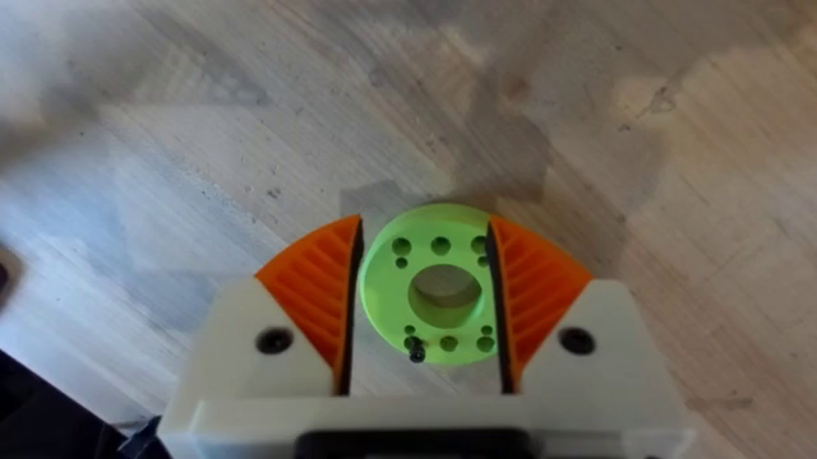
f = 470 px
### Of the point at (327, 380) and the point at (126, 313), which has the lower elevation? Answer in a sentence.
The point at (126, 313) is lower.

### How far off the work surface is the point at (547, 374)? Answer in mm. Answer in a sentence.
Its height is 140 mm.

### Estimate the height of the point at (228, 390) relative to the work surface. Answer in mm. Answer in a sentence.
It's 154 mm up.

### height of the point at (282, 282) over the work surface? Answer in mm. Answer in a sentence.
It's 116 mm up.

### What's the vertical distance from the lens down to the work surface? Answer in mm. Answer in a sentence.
The camera is at 226 mm.

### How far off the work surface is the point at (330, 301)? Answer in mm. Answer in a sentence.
It's 120 mm up.

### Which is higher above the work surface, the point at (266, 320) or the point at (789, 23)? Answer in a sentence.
The point at (266, 320) is higher.

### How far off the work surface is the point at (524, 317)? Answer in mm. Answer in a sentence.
Its height is 117 mm.

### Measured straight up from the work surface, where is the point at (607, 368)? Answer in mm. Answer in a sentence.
Its height is 136 mm.

